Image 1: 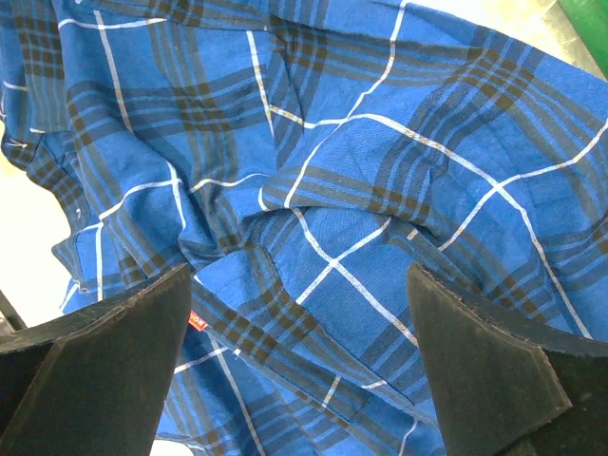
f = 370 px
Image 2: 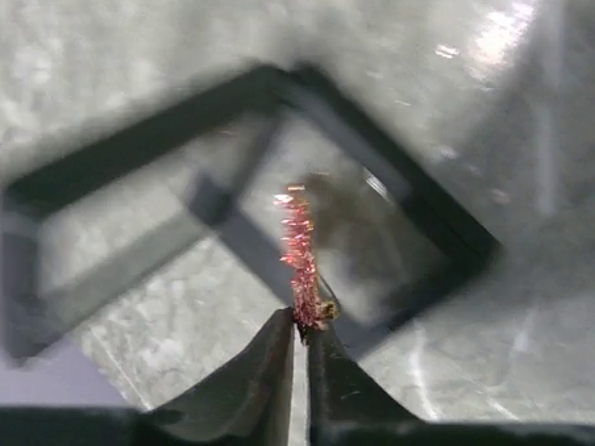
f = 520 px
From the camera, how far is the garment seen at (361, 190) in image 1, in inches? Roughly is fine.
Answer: 8 inches.
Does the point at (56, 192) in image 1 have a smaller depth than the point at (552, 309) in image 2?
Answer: No.
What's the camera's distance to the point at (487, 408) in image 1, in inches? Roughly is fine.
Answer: 3 inches.
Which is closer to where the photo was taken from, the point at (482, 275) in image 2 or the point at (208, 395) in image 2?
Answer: The point at (208, 395) in image 2.
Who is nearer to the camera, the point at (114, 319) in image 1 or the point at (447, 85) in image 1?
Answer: The point at (114, 319) in image 1.
